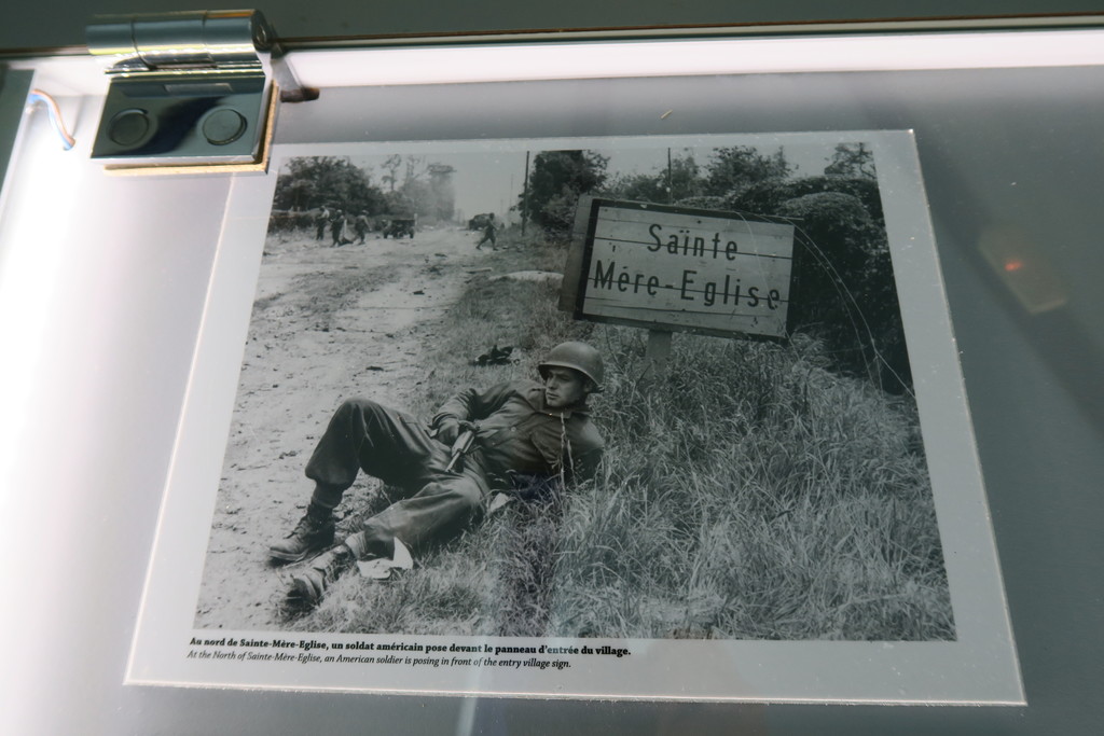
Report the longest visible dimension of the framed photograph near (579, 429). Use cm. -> 28.0
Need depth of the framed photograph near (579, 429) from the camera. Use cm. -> 34.8
